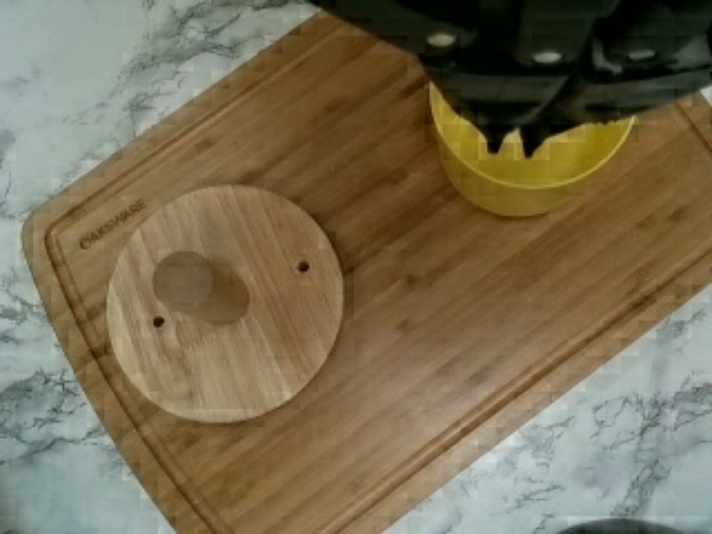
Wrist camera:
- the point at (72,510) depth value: 44.4 cm.
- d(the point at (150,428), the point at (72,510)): 7.6 cm.
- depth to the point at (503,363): 41.5 cm.
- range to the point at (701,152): 42.9 cm.
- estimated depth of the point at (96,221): 46.3 cm.
